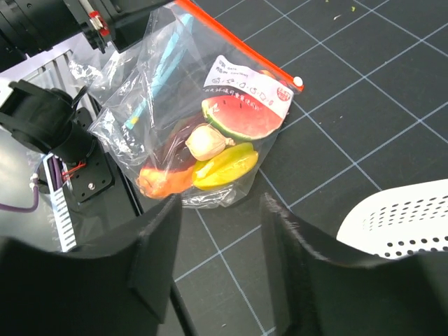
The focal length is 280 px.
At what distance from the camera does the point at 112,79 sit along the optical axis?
1.650 feet

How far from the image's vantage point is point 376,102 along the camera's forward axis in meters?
0.393

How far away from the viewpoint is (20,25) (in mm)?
221

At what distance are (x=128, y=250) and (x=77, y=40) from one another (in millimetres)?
723

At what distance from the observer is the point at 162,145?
336 millimetres

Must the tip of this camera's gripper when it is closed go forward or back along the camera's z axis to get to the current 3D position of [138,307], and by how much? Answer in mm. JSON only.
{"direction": "back", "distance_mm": 74}

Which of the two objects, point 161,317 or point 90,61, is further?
point 90,61

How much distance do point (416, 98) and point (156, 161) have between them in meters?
0.367

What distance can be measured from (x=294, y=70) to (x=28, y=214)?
0.511 m

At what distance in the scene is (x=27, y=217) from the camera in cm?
45.9

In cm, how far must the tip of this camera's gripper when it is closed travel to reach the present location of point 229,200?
22.5

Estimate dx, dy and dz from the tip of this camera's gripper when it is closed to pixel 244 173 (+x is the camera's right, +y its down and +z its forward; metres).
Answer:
(0.027, -0.011, 0.205)

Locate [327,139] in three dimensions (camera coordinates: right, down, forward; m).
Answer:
(0.146, -0.040, 0.388)

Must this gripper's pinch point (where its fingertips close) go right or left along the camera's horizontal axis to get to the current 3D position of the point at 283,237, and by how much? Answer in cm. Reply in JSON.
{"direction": "right", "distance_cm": 2.2}

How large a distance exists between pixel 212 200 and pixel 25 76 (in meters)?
0.584

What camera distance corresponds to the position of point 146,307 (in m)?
0.081

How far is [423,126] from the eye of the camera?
36.2 centimetres

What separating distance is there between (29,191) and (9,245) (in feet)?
1.819

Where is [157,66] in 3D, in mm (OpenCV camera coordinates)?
(-82, -123, 333)

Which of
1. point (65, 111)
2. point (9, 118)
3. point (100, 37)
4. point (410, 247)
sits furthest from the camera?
point (65, 111)

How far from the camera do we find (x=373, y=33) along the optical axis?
17.56 inches

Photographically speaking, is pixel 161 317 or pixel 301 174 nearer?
pixel 161 317

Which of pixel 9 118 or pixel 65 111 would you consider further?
pixel 65 111

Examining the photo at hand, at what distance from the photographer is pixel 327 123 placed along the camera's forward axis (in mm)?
399

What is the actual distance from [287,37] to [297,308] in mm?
505

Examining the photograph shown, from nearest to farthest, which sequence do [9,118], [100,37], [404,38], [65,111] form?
[100,37] < [9,118] < [65,111] < [404,38]

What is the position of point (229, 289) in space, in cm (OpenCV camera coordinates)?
(0.6, 15.1, 33.7)
